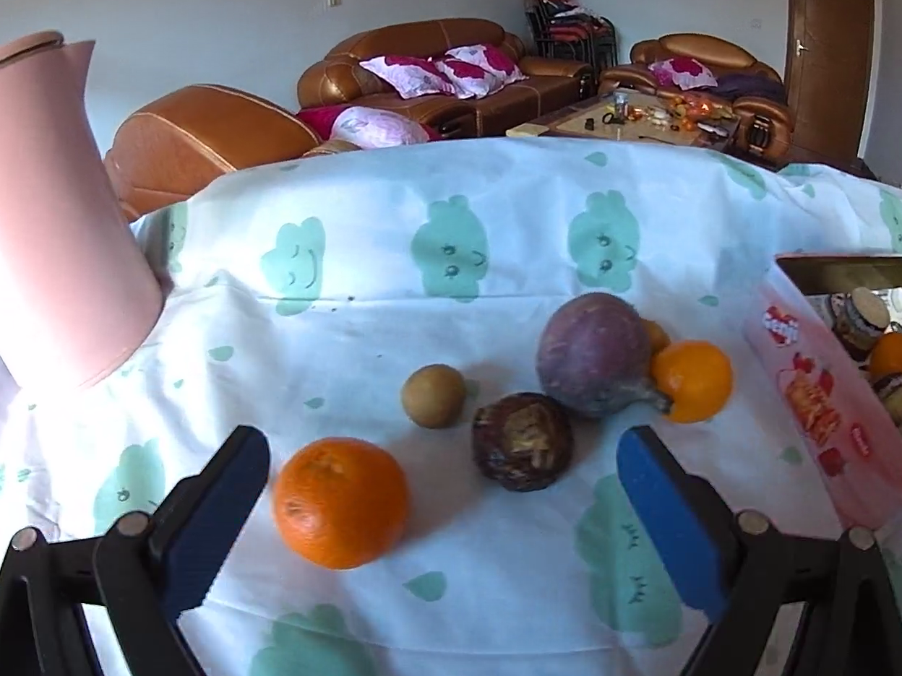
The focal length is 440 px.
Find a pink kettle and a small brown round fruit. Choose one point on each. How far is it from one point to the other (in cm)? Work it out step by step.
Pink kettle: pixel (62, 290), depth ≈ 19.1 cm
Small brown round fruit: pixel (431, 391), depth ≈ 17.3 cm
Difference in the image plane ≈ 22.5 cm
Depth difference = 19.1 - 17.3 = 1.8 cm
Distance = sqrt(difference in the image plane^2 + depth difference^2) = sqrt(22.5^2 + 1.8^2) = 22.6 cm
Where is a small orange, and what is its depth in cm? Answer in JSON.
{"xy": [343, 492], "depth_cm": 12.5}
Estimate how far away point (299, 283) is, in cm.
26.3
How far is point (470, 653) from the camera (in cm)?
10.7
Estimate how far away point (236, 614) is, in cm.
11.4
